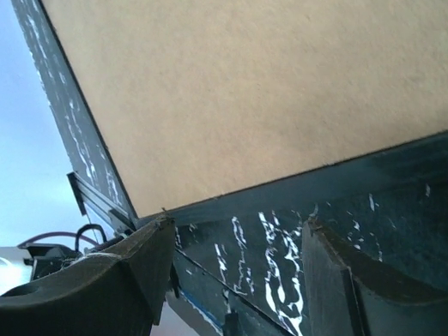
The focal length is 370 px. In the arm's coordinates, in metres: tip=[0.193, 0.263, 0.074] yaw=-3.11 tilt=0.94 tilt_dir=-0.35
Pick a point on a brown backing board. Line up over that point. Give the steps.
Brown backing board: pixel (257, 75)
Spot straight below the gripper: (324, 179)
Error right in the image ≈ -0.053 m
Error up in the image ≈ 0.038 m
Image right, in the arm's axes = (cos(yaw), sin(yaw)) = (cos(-3.11), sin(-3.11)) = (-1.000, -0.032)
Image up, in the arm's axes = (-sin(yaw), cos(yaw)) = (0.032, -1.000)
Move = error right × image right + error up × image up = -0.053 × (-1.000, -0.032) + 0.038 × (0.032, -1.000) = (0.054, -0.036) m
Goal = tip + move = (0.193, 0.263) + (0.054, -0.036) = (0.247, 0.227) m
Length of the move = √(0.054² + (-0.036)²) = 0.065 m
Already lined up (within 0.02 m)? 0.065 ≥ 0.02, so no
